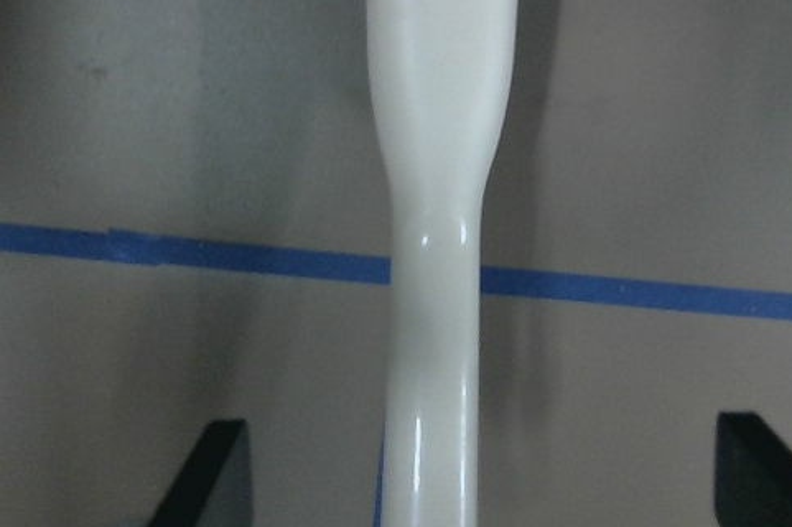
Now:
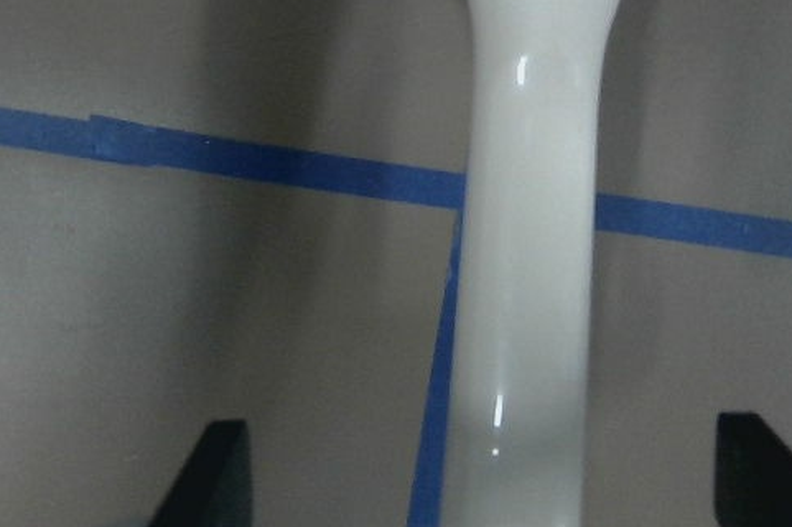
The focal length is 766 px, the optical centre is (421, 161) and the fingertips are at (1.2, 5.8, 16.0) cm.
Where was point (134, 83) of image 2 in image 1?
[140, 203]
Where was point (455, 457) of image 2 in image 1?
[388, 486]
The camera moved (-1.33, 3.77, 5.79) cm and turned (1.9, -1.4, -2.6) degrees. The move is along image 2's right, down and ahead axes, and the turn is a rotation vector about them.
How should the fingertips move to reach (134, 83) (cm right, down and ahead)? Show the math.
In image 1: (140, 203)
Lens distortion: small
Without the rotation = (140, 203) rotated by (-1.9, 1.4, 2.6) degrees = (158, 216)
Disparity in y = 216 - 83 = 133 px
Pixels from centre = 216 - 161 = 55 px
Depth = (focal length · move down - pixels from centre · move ahead) / disparity = (766 · 3.77 - 55 · 5.79) / 133 = (2887.82 - 318.45) / 133 = 2569.37 / 133 = 19.3 cm
Right of the camera = (x - centre x) · depth / focal length = (134 - 421) · 19.3 / 766 = -7.2 cm
Down from the camera = (y - centre y) · depth / focal length = (83 - 161) · 19.3 / 766 = -2.0 cm
From the fingertips = (right, down, depth) - fingertips = (-7.2, -2.0, 19.3) - (1.2, 5.8, 16.0) = (-8.4, -7.8, 3.3) cm
Is that point where the fingertips would close? no
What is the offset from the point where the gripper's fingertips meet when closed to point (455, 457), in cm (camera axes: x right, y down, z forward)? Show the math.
In image 1: (388, 486)
Lens distortion: small
Without the rotation = (388, 486) rotated by (-1.9, 1.4, 2.6) degrees = (391, 515)
Disparity in x = 391 - 455 = -64 px
Pixels from centre = 391 - 421 = -30 px
Depth = (focal length · move right - pixels from centre · move ahead) / disparity = (766 · (-1.33) - (-30) · 5.79) / (-64) = (-1018.78 - (-173.7)) / (-64) = -845.08 / (-64) = 13.2 cm
Right of the camera = (x - centre x) · depth / focal length = (455 - 421) · 13.2 / 766 = 0.6 cm
Down from the camera = (y - centre y) · depth / focal length = (457 - 161) · 13.2 / 766 = 5.1 cm
From the fingertips = (right, down, depth) - fingertips = (0.6, 5.1, 13.2) - (1.2, 5.8, 16.0) = (-0.6, -0.7, -2.8) cm
Is that point where the fingertips would close? maybe
